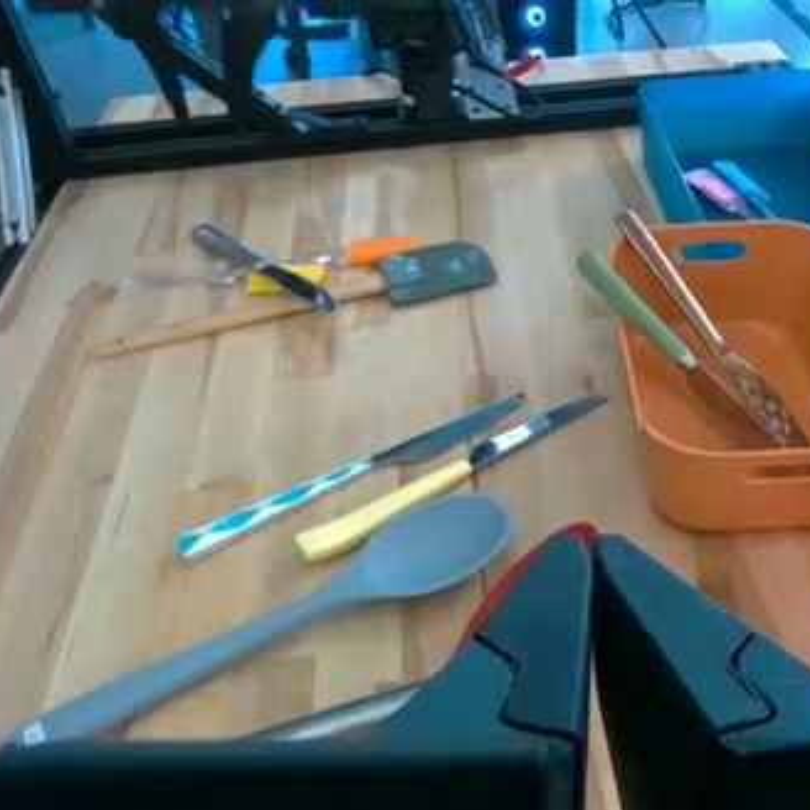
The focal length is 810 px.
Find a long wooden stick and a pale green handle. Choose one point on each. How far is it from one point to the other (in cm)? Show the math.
Long wooden stick: pixel (240, 317), depth ≈ 60.3 cm
Pale green handle: pixel (596, 270), depth ≈ 50.7 cm
Offset across the image ≈ 25.8 cm
Depth offset = 60.3 − 50.7 = 9.6 cm
Straight-line distance = √(offset across the image² + depth offset²) = √(25.8² + 9.6²) = 27.5 cm
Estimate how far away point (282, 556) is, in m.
0.45
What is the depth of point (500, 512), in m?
0.45
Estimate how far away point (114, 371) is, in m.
0.57
